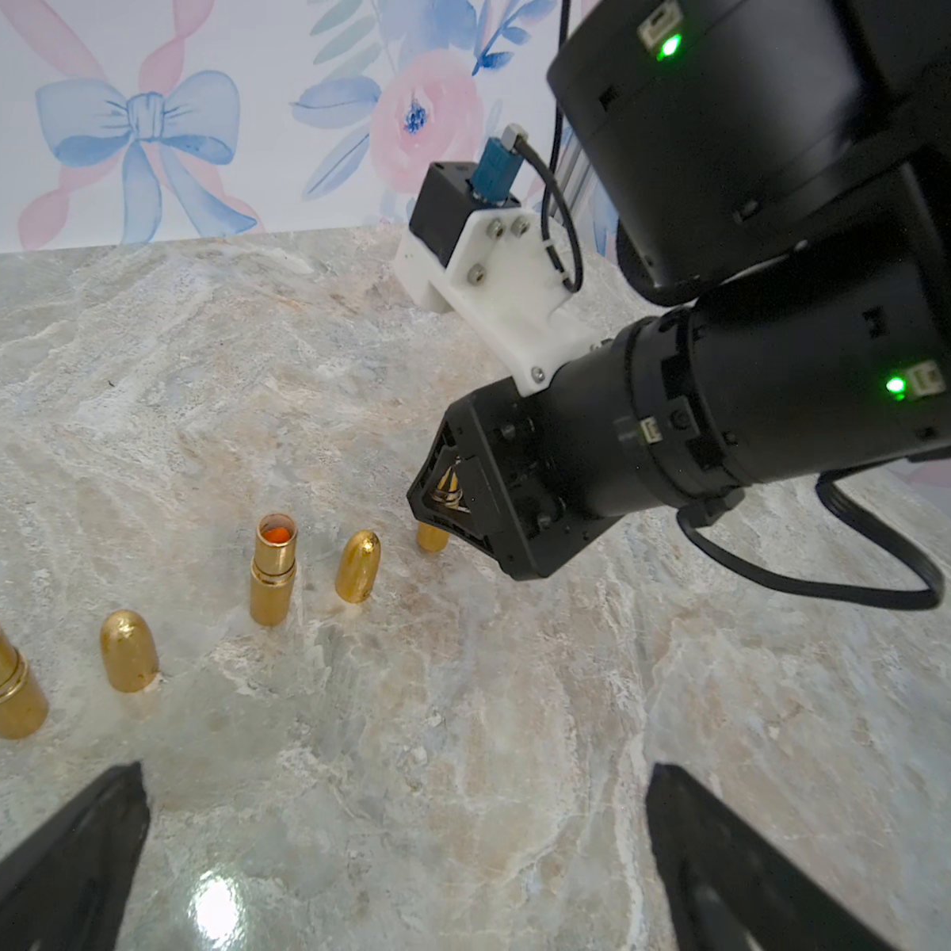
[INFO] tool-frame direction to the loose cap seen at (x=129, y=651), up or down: down
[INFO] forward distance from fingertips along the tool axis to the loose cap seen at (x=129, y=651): 93 mm
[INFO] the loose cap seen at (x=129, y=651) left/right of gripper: left
